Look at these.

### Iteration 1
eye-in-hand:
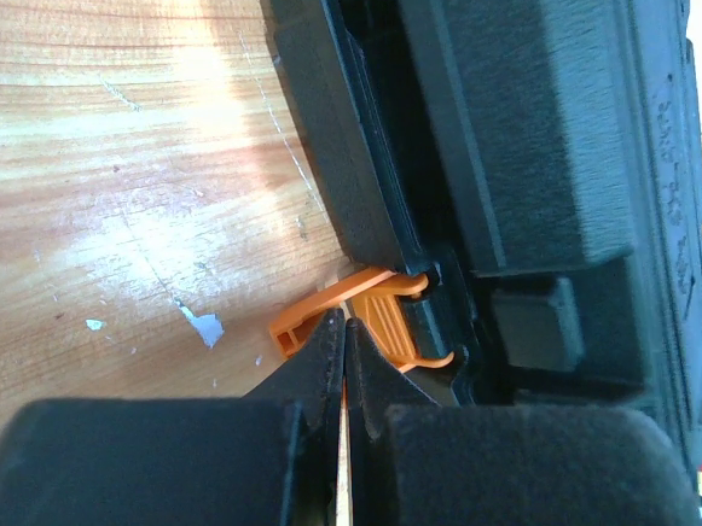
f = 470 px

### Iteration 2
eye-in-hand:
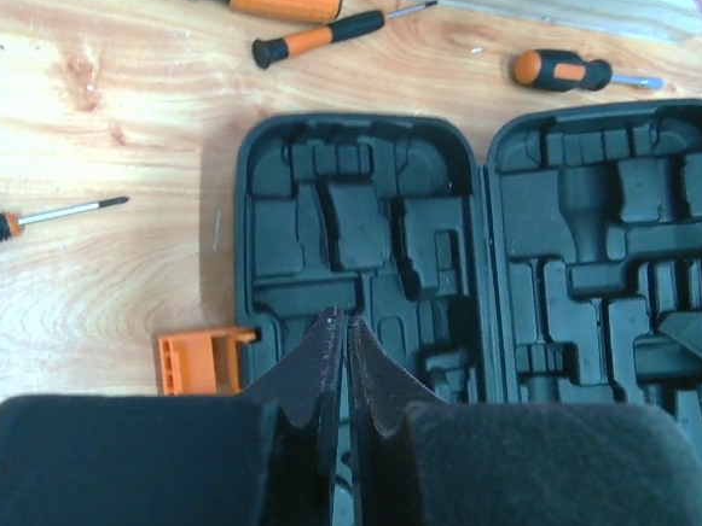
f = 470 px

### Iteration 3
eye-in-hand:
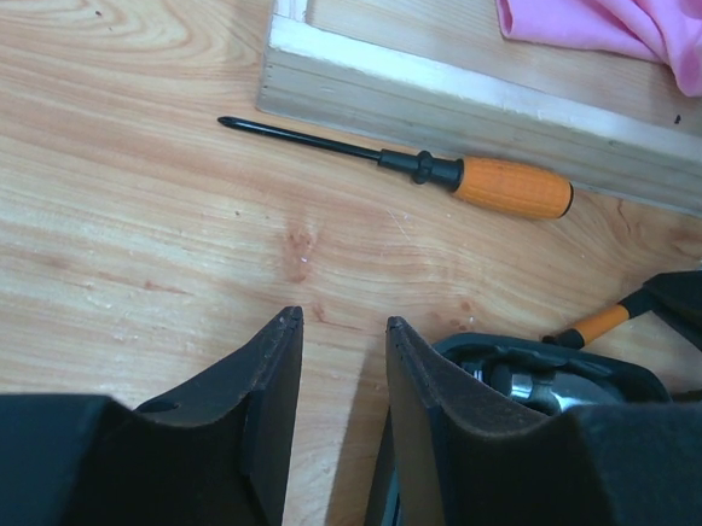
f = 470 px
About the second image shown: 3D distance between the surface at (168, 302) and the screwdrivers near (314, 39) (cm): 17.1
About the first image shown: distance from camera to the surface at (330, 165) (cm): 13.8
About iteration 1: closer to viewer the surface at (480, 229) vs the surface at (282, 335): surface at (480, 229)
